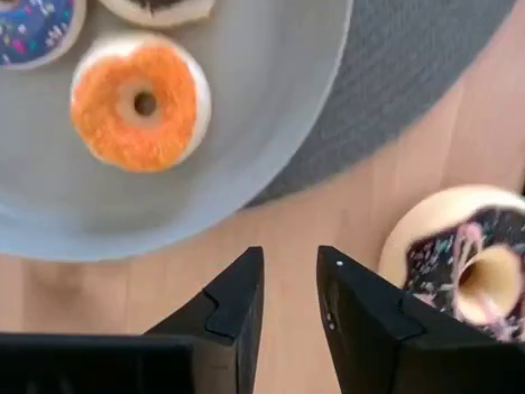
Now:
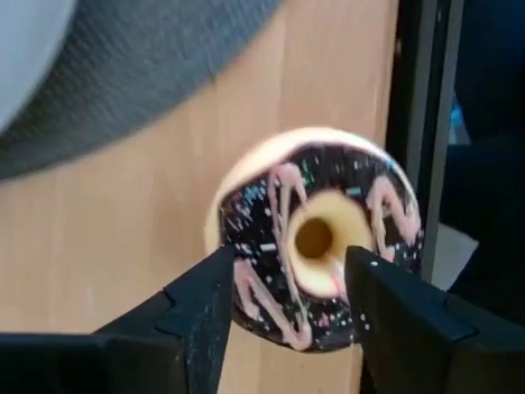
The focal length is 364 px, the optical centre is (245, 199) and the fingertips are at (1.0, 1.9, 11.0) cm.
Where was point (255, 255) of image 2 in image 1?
[435, 291]
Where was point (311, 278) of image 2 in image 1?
[468, 310]
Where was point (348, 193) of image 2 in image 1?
[513, 248]
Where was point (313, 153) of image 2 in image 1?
[493, 216]
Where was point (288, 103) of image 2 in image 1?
[455, 157]
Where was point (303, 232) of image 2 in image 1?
[464, 273]
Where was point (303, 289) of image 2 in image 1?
[464, 318]
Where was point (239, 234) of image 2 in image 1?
[424, 274]
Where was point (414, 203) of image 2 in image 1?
out of view
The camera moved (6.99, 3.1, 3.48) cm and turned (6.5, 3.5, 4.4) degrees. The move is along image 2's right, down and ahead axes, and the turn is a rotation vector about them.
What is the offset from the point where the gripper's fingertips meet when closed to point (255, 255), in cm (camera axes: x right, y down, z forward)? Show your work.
Match in image 1: (435, 291)
Lens distortion: small
Corrected for the turn = (435, 291) rotated by (-6.5, -3.5, -4.4) degrees = (421, 319)
Parallax in x = 421 − 255 = 166 px
Pixels from centre = 421 − 245 = 176 px
Depth = (focal length × move right − pixels from centre × move ahead) / parallax = (364 × 6.99 − 176 × 3.48) / 166 = (2544.36 − 612.48) / 166 = 1931.88 / 166 = 11.6 cm
Right of the camera = (x − centre x) × depth / focal length = (255 − 245) × 11.6 / 364 = 0.3 cm
Down from the camera = (y − centre y) × depth / focal length = (255 − 199) × 11.6 / 364 = 1.8 cm
From the fingertips = (right, down, depth) − fingertips = (0.3, 1.8, 11.6) − (1.0, 1.9, 11.0) = (-0.7, -0.1, 0.6) cm
Between the fingers? maybe
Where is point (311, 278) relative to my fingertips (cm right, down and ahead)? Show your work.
Match in image 1: (468, 310)
Lens distortion: small
Corrected for the turn = (468, 310) rotated by (-6.5, -3.5, -4.4) degrees = (456, 335)
Parallax in x = 456 − 311 = 145 px
Pixels from centre = 456 − 245 = 211 px
Depth = (focal length × move right − pixels from centre × move ahead) / parallax = (364 × 6.99 − 211 × 3.48) / 145 = (2544.36 − 734.28) / 145 = 1810.08 / 145 = 12.5 cm
Right of the camera = (x − centre x) × depth / focal length = (311 − 245) × 12.5 / 364 = 2.3 cm
Down from the camera = (y − centre y) × depth / focal length = (278 − 199) × 12.5 / 364 = 2.7 cm
From the fingertips = (right, down, depth) − fingertips = (2.3, 2.7, 12.5) − (1.0, 1.9, 11.0) = (1.3, 0.8, 1.5) cm
Between the fingers? maybe
